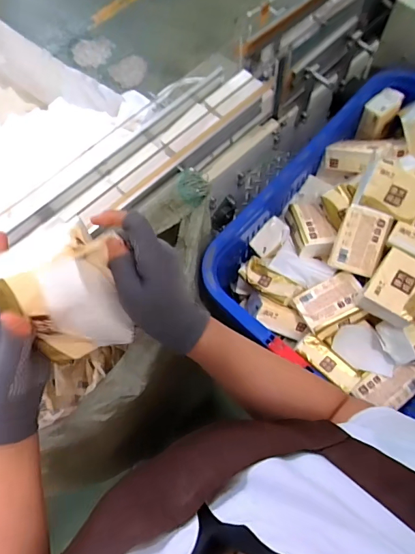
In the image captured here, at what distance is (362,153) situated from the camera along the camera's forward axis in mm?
836

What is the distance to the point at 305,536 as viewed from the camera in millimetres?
236

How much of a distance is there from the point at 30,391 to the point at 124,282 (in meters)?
0.137

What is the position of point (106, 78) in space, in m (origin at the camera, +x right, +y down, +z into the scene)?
(-0.519, -1.022, 2.053)

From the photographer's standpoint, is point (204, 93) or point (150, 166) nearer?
point (150, 166)

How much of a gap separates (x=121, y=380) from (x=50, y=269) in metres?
0.484

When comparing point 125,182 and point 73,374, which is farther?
point 73,374

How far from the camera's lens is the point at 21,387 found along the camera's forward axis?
350 millimetres

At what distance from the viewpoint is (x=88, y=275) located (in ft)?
1.151

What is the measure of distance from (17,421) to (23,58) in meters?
1.387

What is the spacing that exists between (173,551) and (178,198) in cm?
56.8

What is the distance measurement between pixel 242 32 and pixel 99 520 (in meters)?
0.865

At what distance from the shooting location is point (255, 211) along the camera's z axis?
0.825m

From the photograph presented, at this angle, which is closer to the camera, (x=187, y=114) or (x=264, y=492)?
(x=264, y=492)

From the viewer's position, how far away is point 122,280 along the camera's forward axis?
36.8 cm

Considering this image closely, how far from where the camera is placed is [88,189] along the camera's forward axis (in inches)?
30.92

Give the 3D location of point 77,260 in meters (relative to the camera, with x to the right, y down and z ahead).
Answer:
(-0.111, -0.014, 0.341)

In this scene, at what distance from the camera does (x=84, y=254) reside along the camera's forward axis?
1.135ft

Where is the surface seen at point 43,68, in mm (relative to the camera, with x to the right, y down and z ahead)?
(-566, -718, 1375)

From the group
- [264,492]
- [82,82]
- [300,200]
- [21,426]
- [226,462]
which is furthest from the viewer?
[82,82]

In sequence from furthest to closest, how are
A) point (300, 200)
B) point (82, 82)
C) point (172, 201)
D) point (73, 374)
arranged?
point (82, 82), point (300, 200), point (73, 374), point (172, 201)

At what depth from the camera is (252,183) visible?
4.113ft

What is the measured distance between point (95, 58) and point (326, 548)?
237.0 cm
